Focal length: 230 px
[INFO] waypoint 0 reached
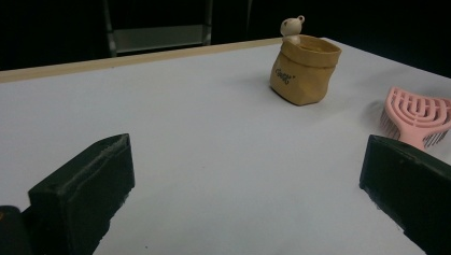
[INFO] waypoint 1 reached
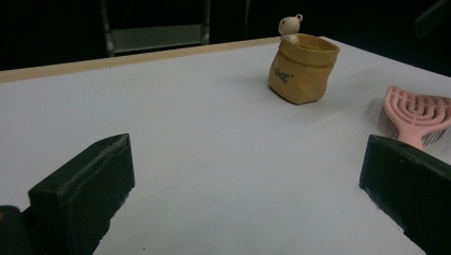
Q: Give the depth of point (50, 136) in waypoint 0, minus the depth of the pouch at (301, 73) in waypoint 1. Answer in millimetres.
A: -70mm
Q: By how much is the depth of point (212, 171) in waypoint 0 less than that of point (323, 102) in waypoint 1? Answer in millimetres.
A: 128mm
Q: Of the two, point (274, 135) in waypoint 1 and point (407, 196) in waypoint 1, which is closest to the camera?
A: point (407, 196) in waypoint 1
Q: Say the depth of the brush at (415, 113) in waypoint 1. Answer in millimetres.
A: 278mm
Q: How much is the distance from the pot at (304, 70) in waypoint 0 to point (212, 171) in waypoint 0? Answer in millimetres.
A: 181mm
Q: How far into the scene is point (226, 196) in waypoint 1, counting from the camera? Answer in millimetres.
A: 193mm
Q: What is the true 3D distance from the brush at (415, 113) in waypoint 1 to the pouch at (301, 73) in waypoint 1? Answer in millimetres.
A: 141mm
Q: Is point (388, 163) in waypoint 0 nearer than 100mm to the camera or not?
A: yes
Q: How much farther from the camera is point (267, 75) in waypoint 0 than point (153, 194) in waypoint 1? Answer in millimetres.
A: 215mm
